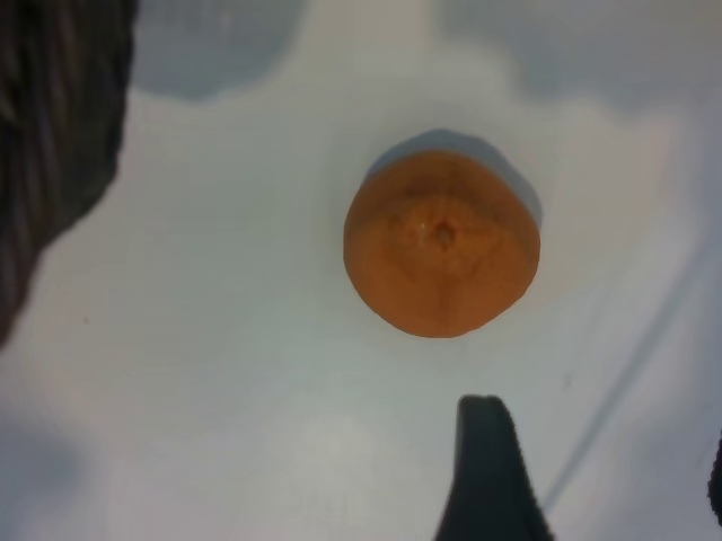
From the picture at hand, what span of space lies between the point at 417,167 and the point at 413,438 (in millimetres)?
157

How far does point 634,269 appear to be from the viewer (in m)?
0.317

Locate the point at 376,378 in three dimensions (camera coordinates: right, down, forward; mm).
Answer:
(7, 70, 334)

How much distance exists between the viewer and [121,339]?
1.124 feet

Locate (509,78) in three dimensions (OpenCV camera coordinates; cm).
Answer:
(7.8, -9.7, 31.4)

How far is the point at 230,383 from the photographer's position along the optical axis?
0.340m

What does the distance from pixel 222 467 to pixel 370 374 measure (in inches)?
4.13

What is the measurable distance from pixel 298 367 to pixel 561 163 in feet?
0.612

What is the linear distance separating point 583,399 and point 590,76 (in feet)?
0.580

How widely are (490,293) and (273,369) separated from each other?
135 millimetres

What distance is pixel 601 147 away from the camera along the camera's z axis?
1.029ft

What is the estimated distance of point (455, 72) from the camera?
31.6cm

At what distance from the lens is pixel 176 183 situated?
0.332m

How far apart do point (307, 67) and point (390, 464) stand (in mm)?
232

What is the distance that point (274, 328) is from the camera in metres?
0.336

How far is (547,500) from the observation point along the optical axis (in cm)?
33.3

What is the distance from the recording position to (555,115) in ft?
1.030

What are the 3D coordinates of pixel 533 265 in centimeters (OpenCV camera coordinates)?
(8.4, 0.4, 29.1)
